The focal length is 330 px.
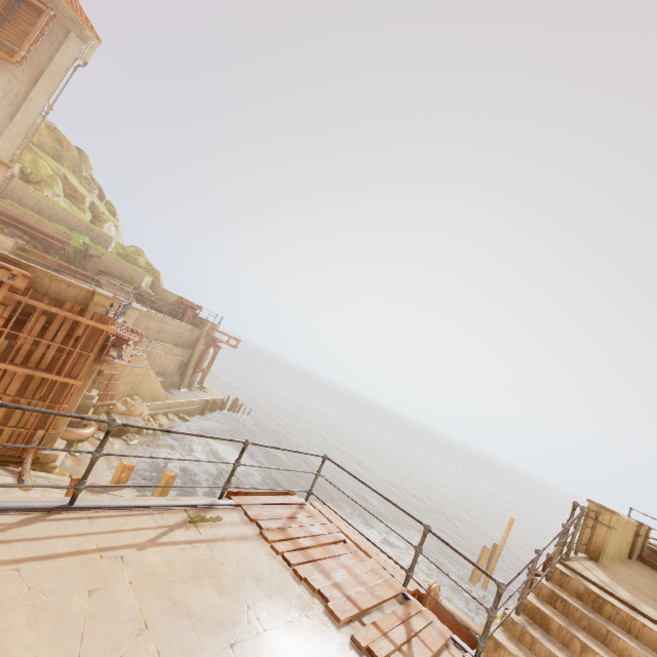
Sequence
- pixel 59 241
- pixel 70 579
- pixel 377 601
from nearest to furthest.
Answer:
1. pixel 70 579
2. pixel 377 601
3. pixel 59 241

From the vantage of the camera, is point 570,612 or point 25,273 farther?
point 25,273

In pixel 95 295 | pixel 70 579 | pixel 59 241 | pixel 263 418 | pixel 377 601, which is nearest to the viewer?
pixel 70 579

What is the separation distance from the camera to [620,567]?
8.16m

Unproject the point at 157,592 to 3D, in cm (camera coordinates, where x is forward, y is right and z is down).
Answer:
(302, -157, 243)

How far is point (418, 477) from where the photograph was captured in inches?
2279

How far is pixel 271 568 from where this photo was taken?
13.4ft

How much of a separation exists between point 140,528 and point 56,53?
24355 millimetres

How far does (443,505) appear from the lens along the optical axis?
45938 mm

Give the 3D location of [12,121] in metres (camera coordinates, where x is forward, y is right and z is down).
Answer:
(16.52, -15.87, -10.40)

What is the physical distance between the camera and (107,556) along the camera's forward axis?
315 centimetres

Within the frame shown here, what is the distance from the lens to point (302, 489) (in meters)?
27.8

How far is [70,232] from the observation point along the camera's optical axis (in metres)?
24.8

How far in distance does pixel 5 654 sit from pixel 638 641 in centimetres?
731

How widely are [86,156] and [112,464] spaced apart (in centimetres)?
3442

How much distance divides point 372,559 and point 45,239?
29136mm

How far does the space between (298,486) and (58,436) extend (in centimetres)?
2111

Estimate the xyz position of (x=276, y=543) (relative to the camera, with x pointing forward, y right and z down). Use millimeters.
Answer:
(4555, -719, 2982)

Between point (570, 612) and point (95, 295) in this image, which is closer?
point (570, 612)

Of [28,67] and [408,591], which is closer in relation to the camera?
[408,591]

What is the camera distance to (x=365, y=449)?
62250 mm

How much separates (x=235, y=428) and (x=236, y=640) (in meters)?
35.6

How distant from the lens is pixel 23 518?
3133mm
